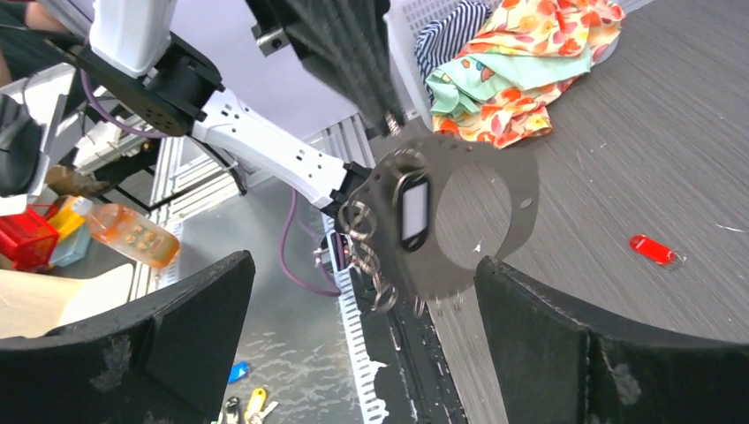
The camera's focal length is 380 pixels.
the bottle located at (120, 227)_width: 8 centimetres.
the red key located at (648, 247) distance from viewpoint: 47 centimetres.
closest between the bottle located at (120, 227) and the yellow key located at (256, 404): The yellow key.
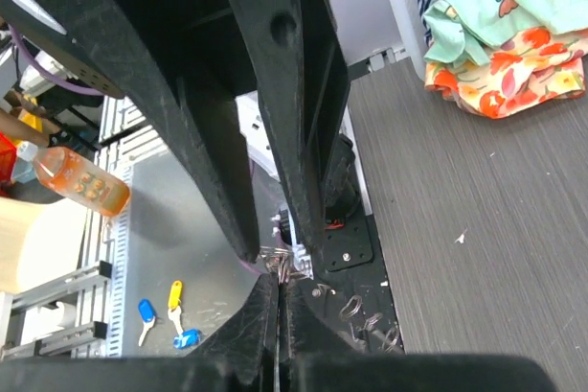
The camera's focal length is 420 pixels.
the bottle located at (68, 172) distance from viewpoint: 71 centimetres.
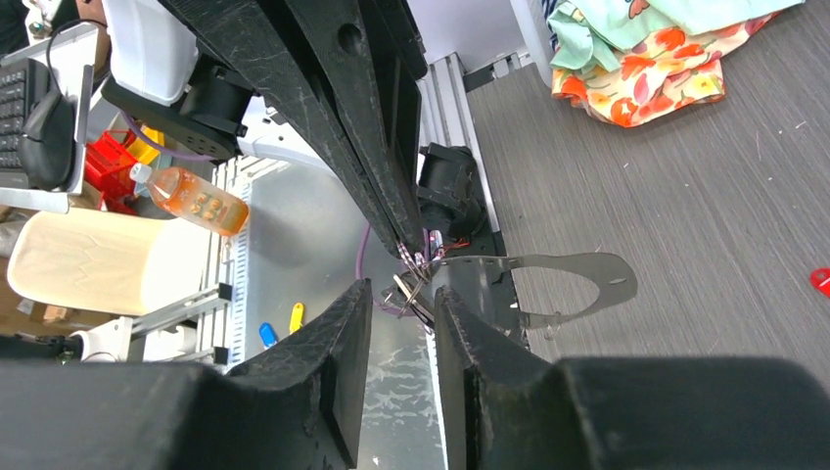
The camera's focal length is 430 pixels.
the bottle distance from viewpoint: 71 centimetres.
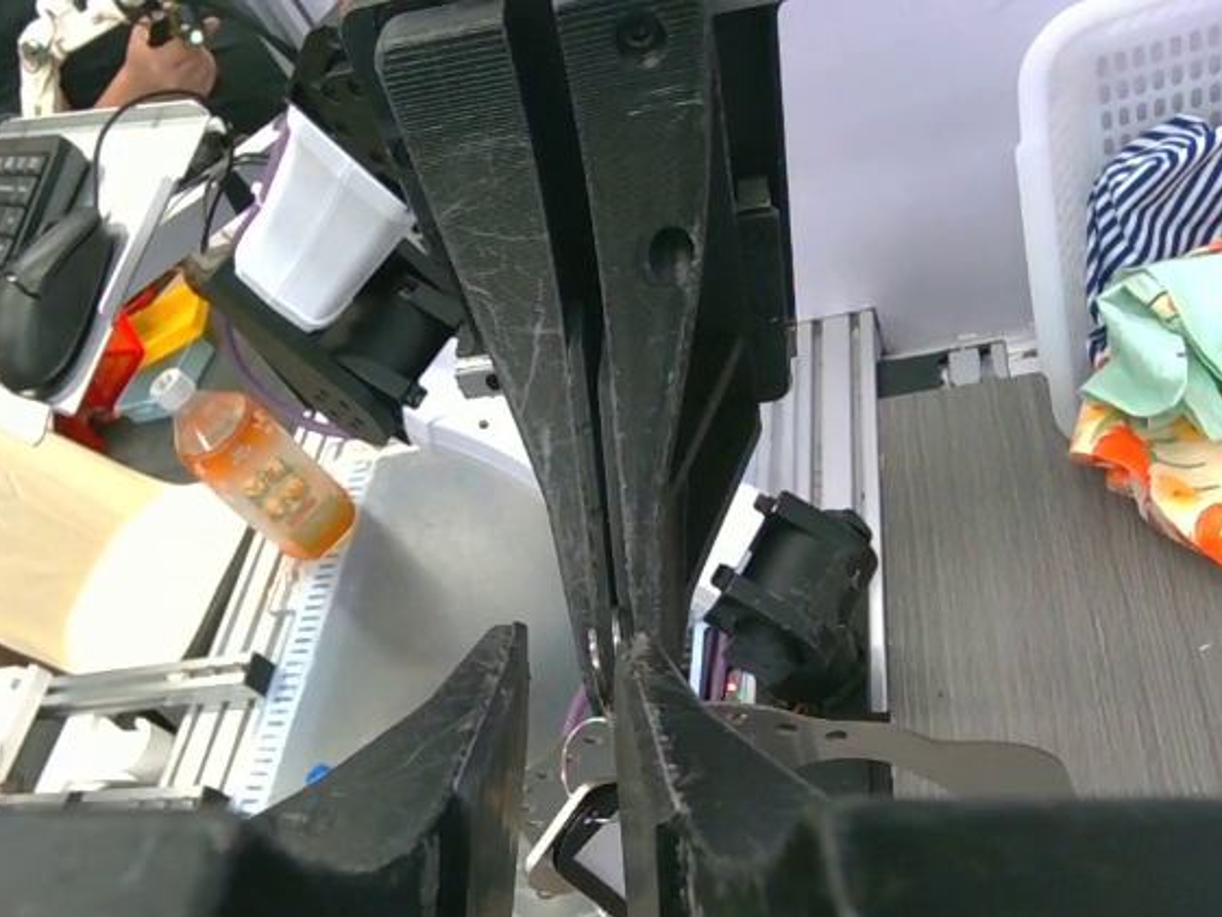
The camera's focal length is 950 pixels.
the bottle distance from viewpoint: 76 centimetres.
